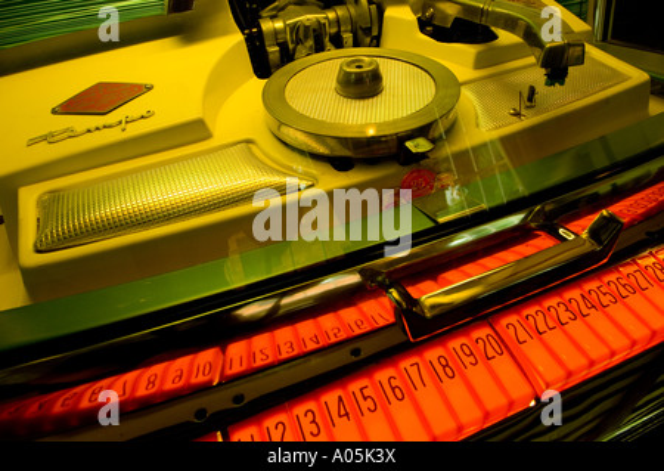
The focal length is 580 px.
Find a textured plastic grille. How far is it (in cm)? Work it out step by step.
Location: (154, 197)
Opposite edges: (39, 226), (310, 182)
Apparent span = √((310 − 39)² + (226 − 182)²) = 275 px
Actual span ≈ 20.9 cm
Depth = focal length × actual span / apparent span = 580 × 20.9 / 275 = 44.1 cm
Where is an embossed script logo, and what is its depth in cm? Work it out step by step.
Location: (86, 130)
Opposite edges: (28, 142), (154, 114)
Apparent span = √((154 − 28)² + (142 − 114)²) = 129 px
Actual span ≈ 10.8 cm
Depth = focal length × actual span / apparent span = 580 × 10.8 / 129 = 48.6 cm
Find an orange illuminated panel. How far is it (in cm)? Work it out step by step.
Location: (453, 389)
Opposite edges: (428, 347), (477, 430)
Apparent span = √((477 − 428)² + (430 − 347)²) = 96 px
Actual span ≈ 6.7 cm
Depth = focal length × actual span / apparent span = 580 × 6.7 / 96 = 40.5 cm
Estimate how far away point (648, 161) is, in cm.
46.4
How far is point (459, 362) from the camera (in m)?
0.416
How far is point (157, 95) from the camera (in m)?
0.536
